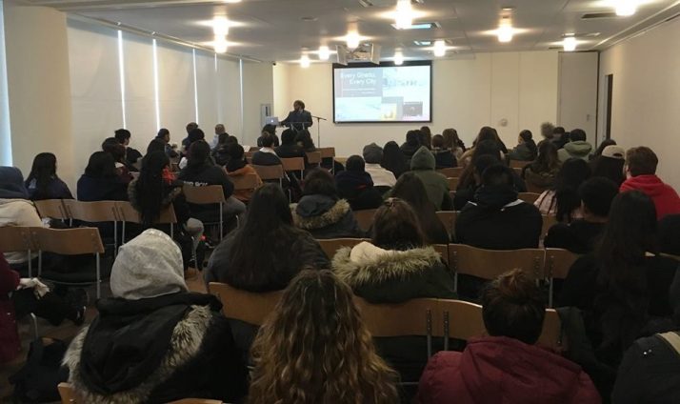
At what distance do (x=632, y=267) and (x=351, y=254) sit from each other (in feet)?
3.74

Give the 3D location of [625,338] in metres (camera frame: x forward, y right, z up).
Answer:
(2.51, 1.13, -0.54)

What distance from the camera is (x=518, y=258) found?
11.1 ft

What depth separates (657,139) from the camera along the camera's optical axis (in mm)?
10328

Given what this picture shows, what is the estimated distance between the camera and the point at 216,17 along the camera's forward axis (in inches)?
347

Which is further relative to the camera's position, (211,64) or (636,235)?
(211,64)

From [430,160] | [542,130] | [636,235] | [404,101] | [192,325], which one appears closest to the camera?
[192,325]

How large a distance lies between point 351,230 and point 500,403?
2.58 m

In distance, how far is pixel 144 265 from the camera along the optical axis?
7.09 feet

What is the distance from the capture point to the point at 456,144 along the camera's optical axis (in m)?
9.55

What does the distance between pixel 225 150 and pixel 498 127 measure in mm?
10448

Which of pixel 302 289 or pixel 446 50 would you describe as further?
pixel 446 50

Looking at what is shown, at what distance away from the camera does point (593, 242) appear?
308 cm

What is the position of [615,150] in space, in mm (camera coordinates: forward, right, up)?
(5949, 2586, 487)

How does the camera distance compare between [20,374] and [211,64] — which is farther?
[211,64]

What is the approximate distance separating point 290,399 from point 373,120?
1617 centimetres

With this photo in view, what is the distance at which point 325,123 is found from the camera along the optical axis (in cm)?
1797

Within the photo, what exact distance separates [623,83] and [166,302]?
12.8 metres

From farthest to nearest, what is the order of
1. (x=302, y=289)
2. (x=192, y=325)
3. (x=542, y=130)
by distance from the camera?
(x=542, y=130) > (x=192, y=325) > (x=302, y=289)

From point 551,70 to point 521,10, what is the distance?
7.78 meters

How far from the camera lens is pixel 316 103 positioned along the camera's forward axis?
18.0 m

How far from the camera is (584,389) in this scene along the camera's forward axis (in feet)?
5.82

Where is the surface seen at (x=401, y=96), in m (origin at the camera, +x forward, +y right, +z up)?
(17.20, 1.67, 2.85)
